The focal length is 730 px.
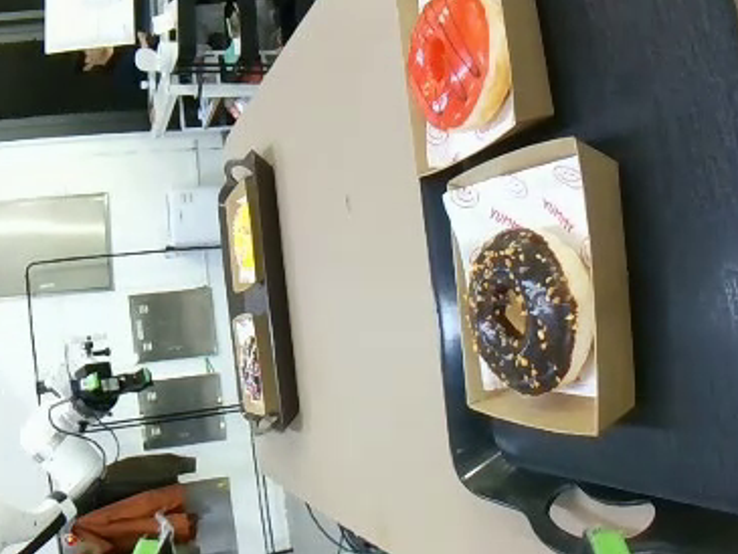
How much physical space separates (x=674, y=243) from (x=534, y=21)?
0.156 meters

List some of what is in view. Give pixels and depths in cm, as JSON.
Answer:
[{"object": "red donut", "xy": [455, 55], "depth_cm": 43.2}]

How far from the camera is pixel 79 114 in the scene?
4.155 metres

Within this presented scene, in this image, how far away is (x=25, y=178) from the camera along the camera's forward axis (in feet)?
13.132

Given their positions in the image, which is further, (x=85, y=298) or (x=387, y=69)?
(x=85, y=298)

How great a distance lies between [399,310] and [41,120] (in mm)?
4086

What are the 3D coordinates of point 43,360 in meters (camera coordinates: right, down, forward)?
(-1.889, 0.459, 3.948)

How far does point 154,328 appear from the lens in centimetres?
423.7

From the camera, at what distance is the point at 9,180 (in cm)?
396.6

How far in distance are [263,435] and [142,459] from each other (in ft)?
10.532

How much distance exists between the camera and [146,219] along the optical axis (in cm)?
426.8

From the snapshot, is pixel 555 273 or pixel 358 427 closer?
pixel 555 273

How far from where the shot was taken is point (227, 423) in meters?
4.354

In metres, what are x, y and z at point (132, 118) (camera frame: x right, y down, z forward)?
(-1.441, -0.993, 4.280)

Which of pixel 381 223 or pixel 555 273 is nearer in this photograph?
pixel 555 273

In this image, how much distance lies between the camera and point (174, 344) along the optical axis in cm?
427.1

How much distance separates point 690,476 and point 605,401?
0.056 meters

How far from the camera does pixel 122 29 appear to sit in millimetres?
2975
